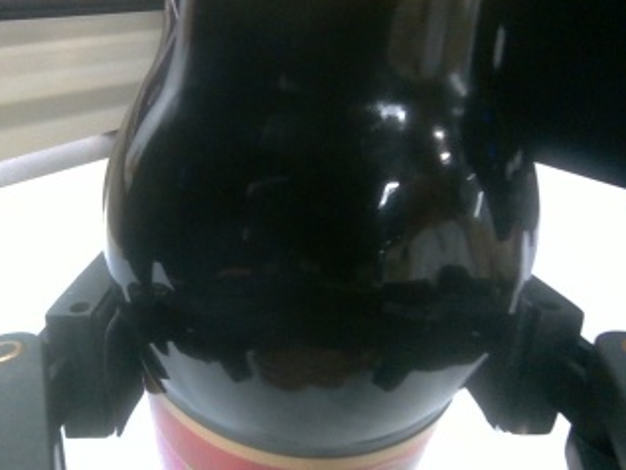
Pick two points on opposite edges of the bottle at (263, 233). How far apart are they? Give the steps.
Physical size ≈ 6.5 cm
Opposite edges: (109, 233), (536, 233)
Size in the image = 536 - 109 = 427 px
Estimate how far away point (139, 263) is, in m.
0.06
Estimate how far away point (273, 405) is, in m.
0.07
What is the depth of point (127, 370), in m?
0.08
